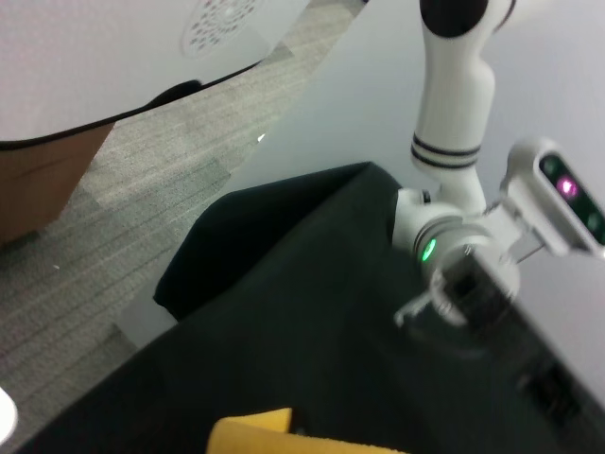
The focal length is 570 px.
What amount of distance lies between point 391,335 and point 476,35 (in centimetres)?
31.7

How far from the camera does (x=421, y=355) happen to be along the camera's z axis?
63.1 centimetres

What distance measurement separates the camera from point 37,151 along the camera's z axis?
0.964 m

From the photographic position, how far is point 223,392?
0.455 m

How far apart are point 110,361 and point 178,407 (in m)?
0.862

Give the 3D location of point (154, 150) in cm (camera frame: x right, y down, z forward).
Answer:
(-45.4, -23.1, 169.4)

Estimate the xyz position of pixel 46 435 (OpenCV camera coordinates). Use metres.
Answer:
(-0.176, 0.139, 0.389)

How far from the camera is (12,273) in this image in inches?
47.05

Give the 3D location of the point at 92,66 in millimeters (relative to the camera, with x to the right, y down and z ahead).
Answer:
(-68, -51, 182)

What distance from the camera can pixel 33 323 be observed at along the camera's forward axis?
1.159m

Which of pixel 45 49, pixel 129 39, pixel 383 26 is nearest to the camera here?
pixel 45 49

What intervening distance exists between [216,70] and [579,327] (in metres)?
0.710

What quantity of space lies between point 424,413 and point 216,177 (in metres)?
1.335

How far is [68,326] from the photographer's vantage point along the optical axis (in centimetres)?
120.2

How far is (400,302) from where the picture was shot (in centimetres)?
66.3

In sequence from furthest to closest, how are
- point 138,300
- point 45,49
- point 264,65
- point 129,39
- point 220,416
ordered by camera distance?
point 264,65, point 138,300, point 220,416, point 129,39, point 45,49

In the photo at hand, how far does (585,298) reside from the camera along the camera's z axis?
0.779 m

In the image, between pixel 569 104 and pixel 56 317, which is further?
pixel 56 317

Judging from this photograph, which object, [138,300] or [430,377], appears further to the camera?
[138,300]

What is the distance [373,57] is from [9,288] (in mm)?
872

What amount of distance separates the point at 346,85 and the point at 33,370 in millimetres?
805

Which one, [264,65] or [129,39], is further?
[264,65]

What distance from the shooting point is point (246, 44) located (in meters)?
0.271
